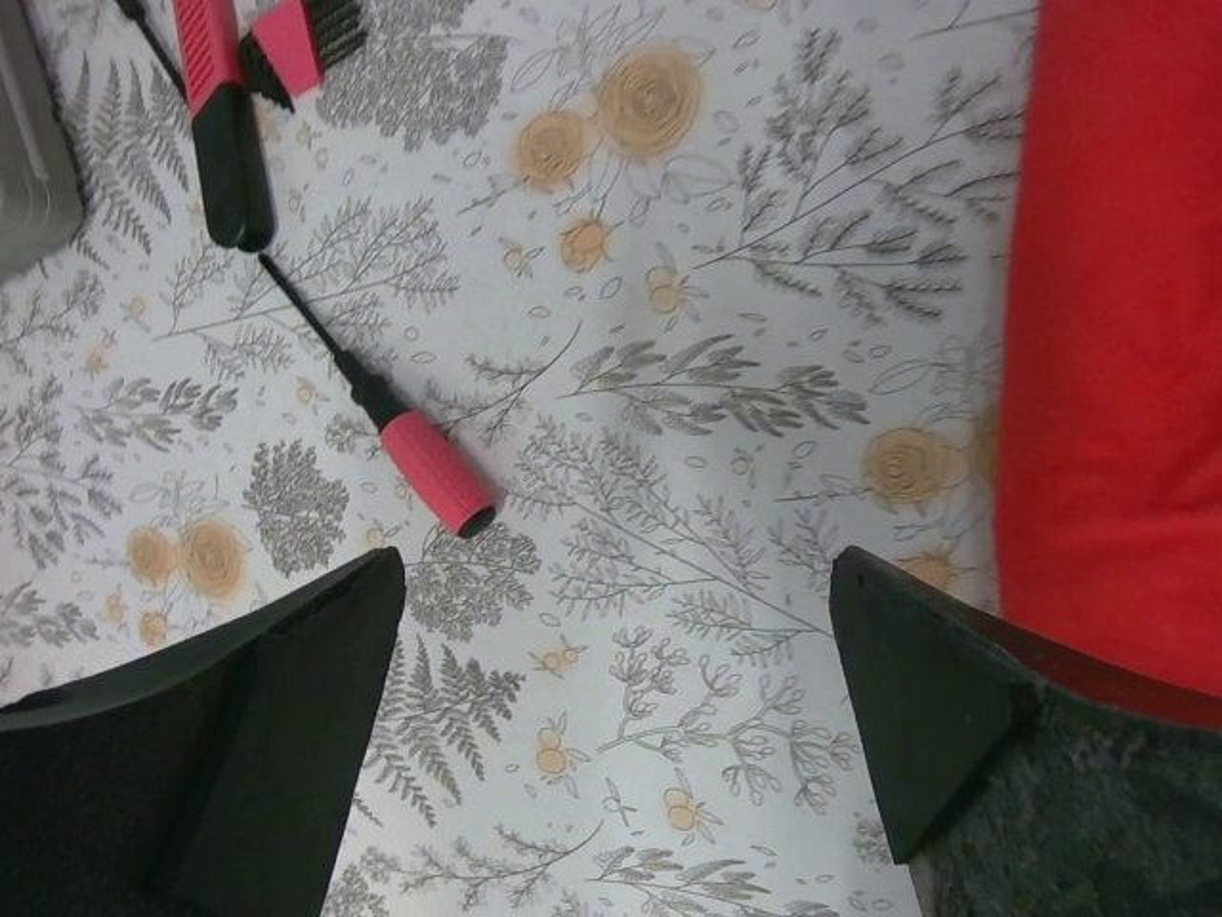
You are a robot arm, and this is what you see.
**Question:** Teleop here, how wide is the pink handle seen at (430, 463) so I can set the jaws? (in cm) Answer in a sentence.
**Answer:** Width-wise, the pink handle seen at (430, 463) comes in at 2.2cm.

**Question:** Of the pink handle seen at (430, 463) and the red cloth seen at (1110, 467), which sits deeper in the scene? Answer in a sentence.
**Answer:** As for the pink handle seen at (430, 463) and the red cloth seen at (1110, 467), the farther away is the pink handle.

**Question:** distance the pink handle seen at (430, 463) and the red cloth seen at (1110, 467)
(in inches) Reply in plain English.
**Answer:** Straight-line distance, the pink handle seen at (430, 463) to the red cloth seen at (1110, 467): 9.1in.

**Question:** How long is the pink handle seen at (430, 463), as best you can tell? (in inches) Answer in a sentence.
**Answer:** The longest measurement of the pink handle seen at (430, 463) is around 2.2in.

